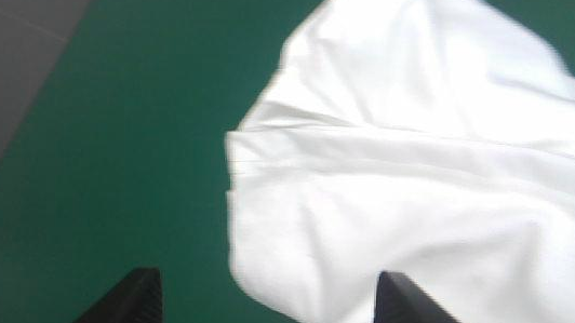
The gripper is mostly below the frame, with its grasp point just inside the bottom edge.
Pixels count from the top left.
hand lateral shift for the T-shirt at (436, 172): 3 inches right
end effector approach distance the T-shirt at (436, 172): 5 inches
